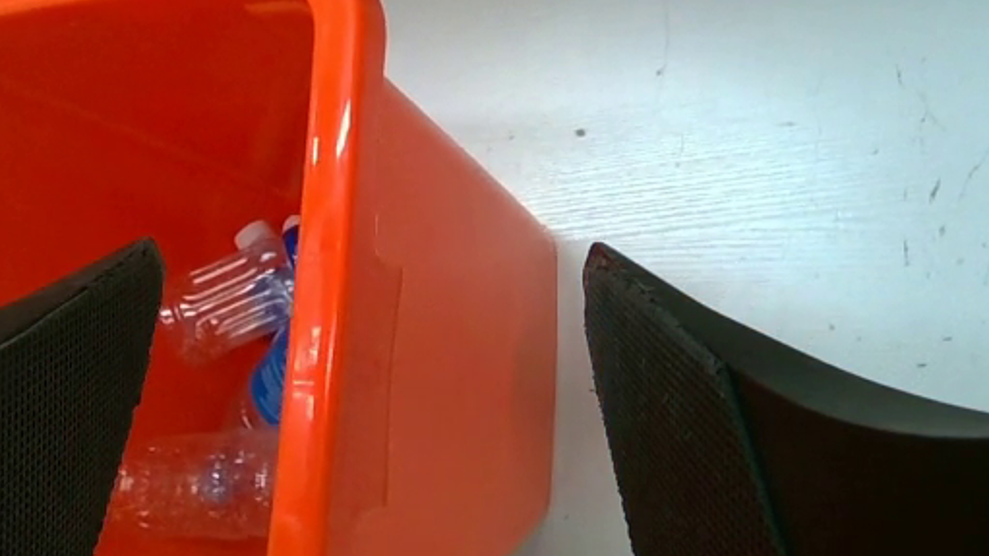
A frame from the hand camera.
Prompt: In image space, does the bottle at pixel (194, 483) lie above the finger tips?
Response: no

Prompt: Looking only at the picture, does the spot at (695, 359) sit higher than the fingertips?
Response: no

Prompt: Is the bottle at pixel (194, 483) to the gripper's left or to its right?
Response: left

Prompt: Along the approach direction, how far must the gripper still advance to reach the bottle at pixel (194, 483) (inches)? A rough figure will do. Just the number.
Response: 3

